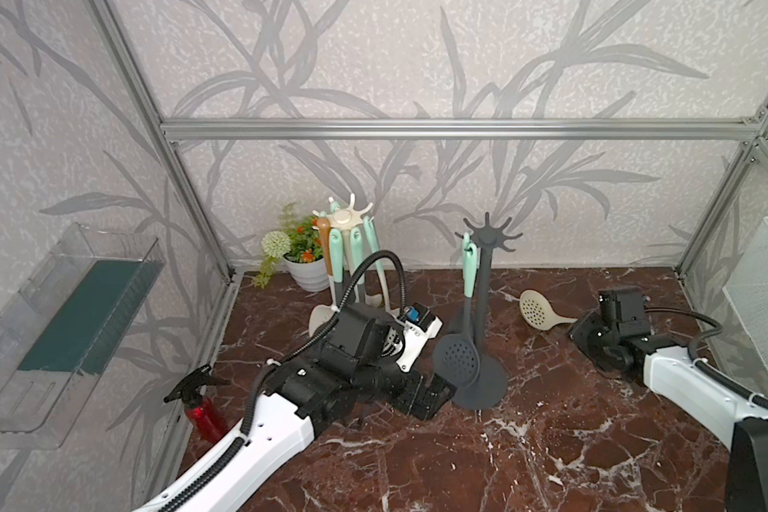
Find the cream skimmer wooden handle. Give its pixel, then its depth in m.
(324, 223), 0.727 m
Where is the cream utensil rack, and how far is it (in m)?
(347, 218), 0.743 m
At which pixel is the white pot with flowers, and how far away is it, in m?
(301, 256), 1.097 m
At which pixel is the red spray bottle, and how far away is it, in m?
(190, 391), 0.834 m
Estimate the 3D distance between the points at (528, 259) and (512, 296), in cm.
14.4
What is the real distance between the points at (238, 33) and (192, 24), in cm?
7.7
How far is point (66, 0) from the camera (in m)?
0.744
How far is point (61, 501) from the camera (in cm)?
73.4
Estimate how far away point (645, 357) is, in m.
0.653
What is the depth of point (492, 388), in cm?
101.9
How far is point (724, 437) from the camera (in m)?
0.526
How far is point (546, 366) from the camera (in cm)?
105.0
